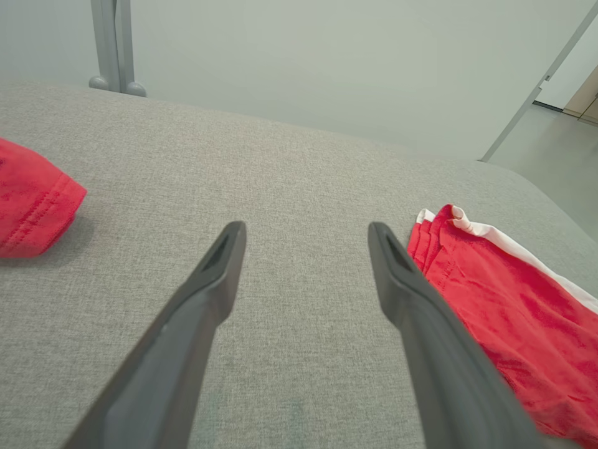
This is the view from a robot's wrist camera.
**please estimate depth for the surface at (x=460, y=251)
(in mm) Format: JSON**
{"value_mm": 271}

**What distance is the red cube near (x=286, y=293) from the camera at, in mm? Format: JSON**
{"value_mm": null}

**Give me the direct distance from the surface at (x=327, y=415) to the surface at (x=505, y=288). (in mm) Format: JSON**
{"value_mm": 188}

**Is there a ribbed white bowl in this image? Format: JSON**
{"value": false}

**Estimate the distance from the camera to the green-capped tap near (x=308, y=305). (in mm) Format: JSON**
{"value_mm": null}

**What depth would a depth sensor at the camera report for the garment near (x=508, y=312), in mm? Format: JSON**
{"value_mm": 236}

